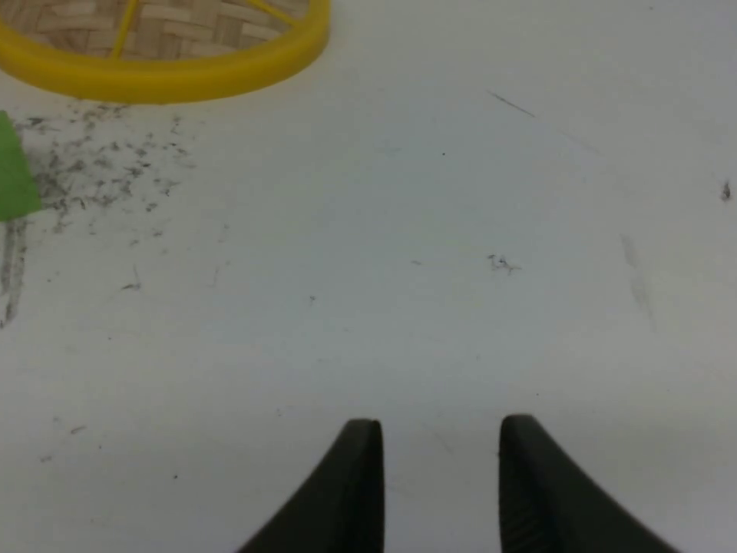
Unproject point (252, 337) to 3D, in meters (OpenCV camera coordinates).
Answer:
(-0.045, 0.024, 0.275)

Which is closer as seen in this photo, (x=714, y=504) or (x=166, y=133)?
(x=714, y=504)

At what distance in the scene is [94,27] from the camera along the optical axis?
404 mm

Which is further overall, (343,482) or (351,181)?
(351,181)

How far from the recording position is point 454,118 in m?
0.402

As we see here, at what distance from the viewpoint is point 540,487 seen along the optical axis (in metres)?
0.088

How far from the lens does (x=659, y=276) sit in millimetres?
311

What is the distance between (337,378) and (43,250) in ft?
0.465

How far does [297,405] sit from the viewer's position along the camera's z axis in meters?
0.252

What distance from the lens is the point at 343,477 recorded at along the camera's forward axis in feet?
0.305

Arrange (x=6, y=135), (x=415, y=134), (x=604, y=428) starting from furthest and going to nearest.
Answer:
(x=415, y=134)
(x=6, y=135)
(x=604, y=428)

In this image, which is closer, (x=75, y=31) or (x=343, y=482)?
(x=343, y=482)

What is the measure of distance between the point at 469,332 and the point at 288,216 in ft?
0.346

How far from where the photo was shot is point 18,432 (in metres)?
0.240

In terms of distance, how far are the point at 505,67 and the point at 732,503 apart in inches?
12.21

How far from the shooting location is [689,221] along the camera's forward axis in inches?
13.50

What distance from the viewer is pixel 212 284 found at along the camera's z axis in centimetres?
29.5

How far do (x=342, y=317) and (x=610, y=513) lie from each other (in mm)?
207

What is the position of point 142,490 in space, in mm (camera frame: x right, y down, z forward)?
(-72, 68, 226)

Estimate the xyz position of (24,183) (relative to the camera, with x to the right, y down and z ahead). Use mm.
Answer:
(-148, -40, 313)

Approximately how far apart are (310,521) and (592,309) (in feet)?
0.773

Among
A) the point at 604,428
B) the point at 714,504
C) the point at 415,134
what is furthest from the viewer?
the point at 415,134

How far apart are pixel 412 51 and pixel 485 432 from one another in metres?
0.296
